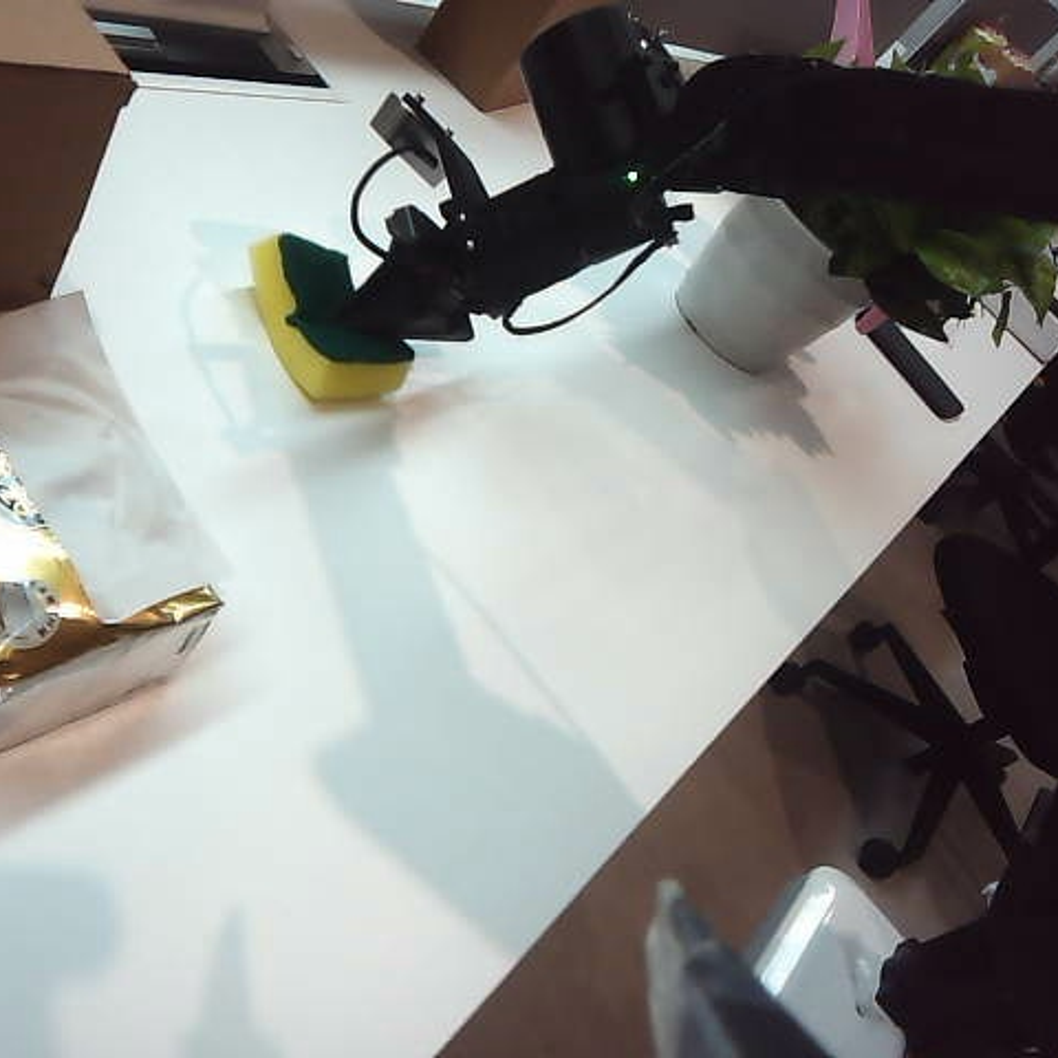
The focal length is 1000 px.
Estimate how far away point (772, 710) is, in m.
2.12
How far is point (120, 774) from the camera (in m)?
0.37
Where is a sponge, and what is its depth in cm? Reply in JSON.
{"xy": [303, 287], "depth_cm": 56.8}
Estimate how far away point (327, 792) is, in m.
0.42
